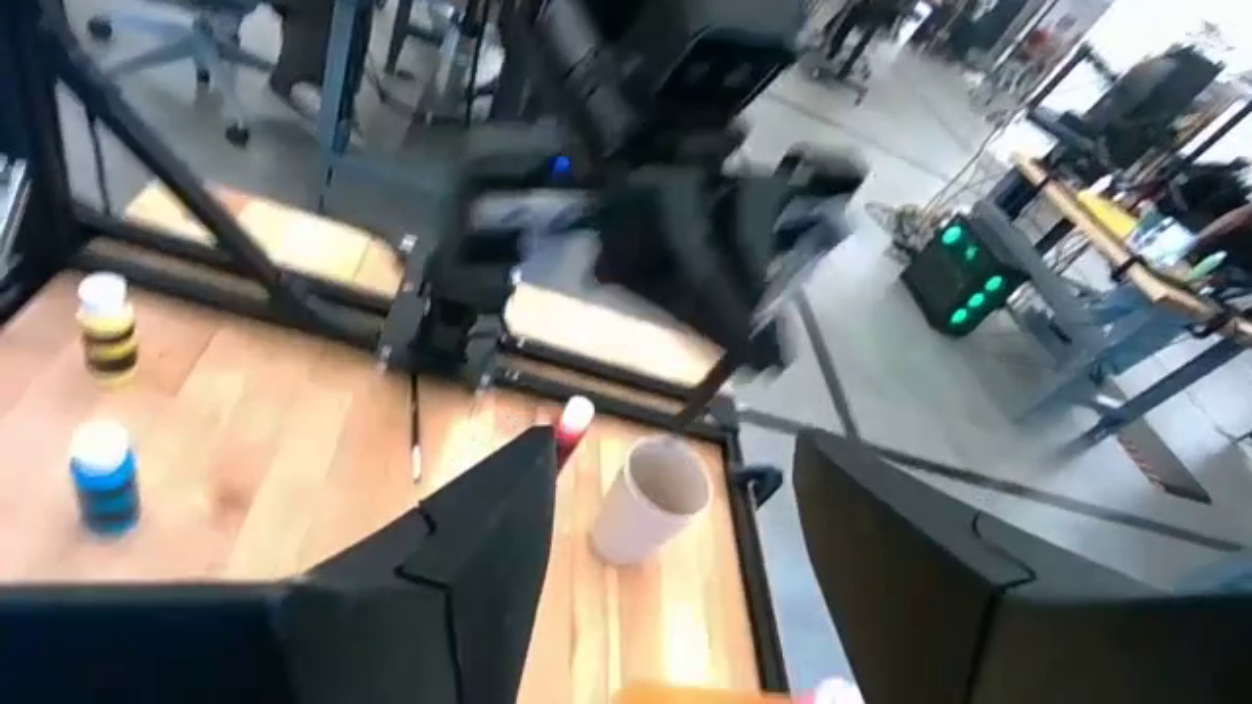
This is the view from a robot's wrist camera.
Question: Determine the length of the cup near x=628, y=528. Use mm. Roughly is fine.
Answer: 138 millimeters.

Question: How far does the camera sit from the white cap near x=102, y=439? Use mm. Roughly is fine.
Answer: 412 millimeters.

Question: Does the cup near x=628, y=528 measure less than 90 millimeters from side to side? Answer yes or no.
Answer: Yes.

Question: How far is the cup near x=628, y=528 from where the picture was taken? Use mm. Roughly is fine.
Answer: 573 millimeters.

